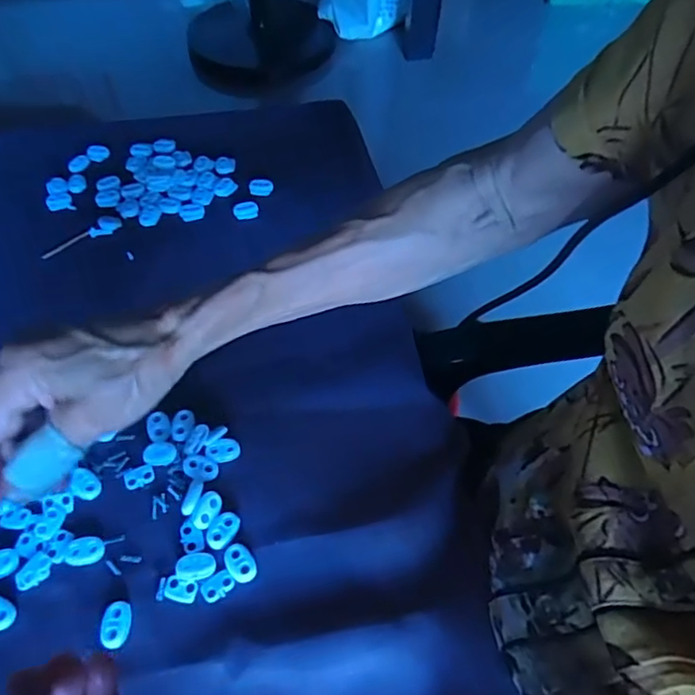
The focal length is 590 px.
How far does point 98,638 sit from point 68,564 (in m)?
0.046

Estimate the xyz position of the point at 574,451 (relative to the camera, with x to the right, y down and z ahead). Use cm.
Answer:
(11.9, 5.3, 32.3)

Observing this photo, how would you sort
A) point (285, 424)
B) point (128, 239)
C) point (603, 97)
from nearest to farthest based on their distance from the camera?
1. point (603, 97)
2. point (285, 424)
3. point (128, 239)

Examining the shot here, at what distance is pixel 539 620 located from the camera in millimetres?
310

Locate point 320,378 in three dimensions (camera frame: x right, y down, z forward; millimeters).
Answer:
(-21, 21, 428)

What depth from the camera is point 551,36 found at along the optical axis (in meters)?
1.777

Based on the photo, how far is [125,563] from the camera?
349 mm

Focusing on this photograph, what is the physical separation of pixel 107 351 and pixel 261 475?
15.7cm

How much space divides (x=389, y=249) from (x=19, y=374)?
0.658 ft

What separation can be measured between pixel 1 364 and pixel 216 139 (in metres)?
0.390

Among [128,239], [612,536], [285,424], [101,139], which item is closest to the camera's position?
[612,536]

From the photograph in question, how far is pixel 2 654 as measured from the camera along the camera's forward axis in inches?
12.60

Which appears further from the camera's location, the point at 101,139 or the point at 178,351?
the point at 101,139

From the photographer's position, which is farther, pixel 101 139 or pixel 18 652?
pixel 101 139

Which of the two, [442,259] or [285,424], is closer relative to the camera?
[442,259]

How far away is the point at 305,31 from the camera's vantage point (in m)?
1.628

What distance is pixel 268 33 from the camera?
5.145 ft

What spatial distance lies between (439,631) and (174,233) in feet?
1.231

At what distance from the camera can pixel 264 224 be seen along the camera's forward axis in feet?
1.756

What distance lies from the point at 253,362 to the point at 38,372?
183 mm

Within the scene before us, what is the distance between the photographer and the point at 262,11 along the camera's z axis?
1516mm

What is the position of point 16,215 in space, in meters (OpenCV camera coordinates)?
(-0.299, -0.119, 0.510)

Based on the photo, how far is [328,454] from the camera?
0.400 meters
